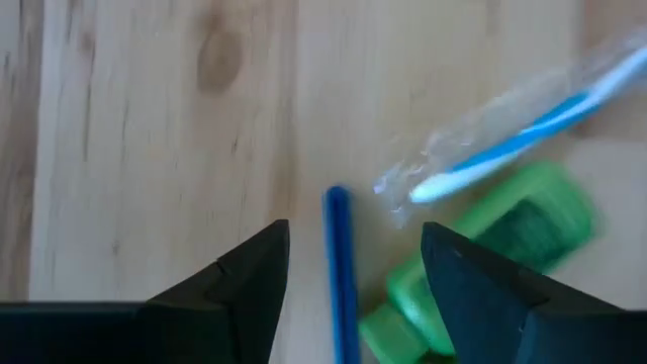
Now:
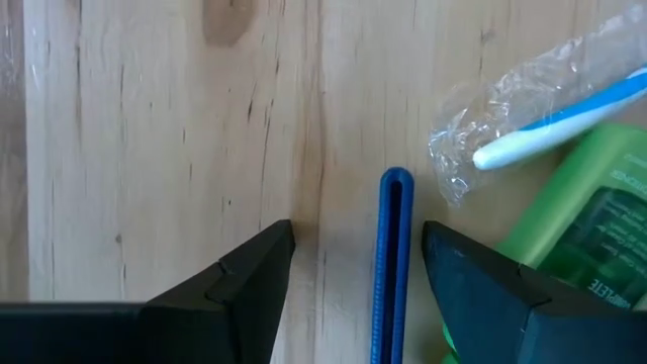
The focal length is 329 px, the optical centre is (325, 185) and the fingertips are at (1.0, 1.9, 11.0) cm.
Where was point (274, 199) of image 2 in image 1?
[252, 213]
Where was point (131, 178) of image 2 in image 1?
[130, 195]
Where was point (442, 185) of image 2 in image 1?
[387, 213]
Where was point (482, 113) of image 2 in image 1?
[419, 159]
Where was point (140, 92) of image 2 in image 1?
[141, 126]
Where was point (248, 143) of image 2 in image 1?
[232, 169]
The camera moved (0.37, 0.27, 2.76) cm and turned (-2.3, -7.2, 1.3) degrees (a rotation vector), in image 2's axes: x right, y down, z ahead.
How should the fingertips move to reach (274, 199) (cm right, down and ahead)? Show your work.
Match in image 1: (252, 213)
Lens distortion: small
Without the rotation = (252, 213) rotated by (2.3, 7.2, -1.3) degrees = (295, 200)
Disparity in x = 295 − 274 = 21 px
Pixels from centre = 295 − 325 = -30 px
Depth = (focal length × move right − pixels from centre × move ahead) ÷ disparity = (329 × 0.37 − (-30) × 2.76) ÷ 21 = (121.73 − (-82.8)) ÷ 21 = 204.53 ÷ 21 = 9.7 cm
Right of the camera = (x − centre x) × depth ÷ focal length = (274 − 325) × 9.7 ÷ 329 = -1.5 cm
Down from the camera = (y − centre y) × depth ÷ focal length = (199 − 185) × 9.7 ÷ 329 = 0.4 cm
From the fingertips = (right, down, depth) − fingertips = (-1.5, 0.4, 9.7) − (1.0, 1.9, 11.0) = (-2.5, -1.5, -1.3) cm
Would the fingertips close on that exact spot? no
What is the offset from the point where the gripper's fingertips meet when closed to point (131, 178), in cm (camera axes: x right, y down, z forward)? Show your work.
Match in image 1: (130, 195)
Lens distortion: small
Without the rotation = (130, 195) rotated by (2.3, 7.2, -1.3) degrees = (182, 185)
Disparity in x = 182 − 131 = 51 px
Pixels from centre = 182 − 325 = -143 px
Depth = (focal length × move right − pixels from centre × move ahead) ÷ disparity = (329 × 0.37 − (-143) × 2.76) ÷ 51 = (121.73 − (-394.68)) ÷ 51 = 516.41 ÷ 51 = 10.1 cm
Right of the camera = (x − centre x) × depth ÷ focal length = (131 − 325) × 10.1 ÷ 329 = -6.0 cm
Down from the camera = (y − centre y) × depth ÷ focal length = (178 − 185) × 10.1 ÷ 329 = -0.2 cm
From the fingertips = (right, down, depth) − fingertips = (-6.0, -0.2, 10.1) − (1.0, 1.9, 11.0) = (-7.0, -2.1, -0.9) cm
Would the fingertips close on that exact spot? no
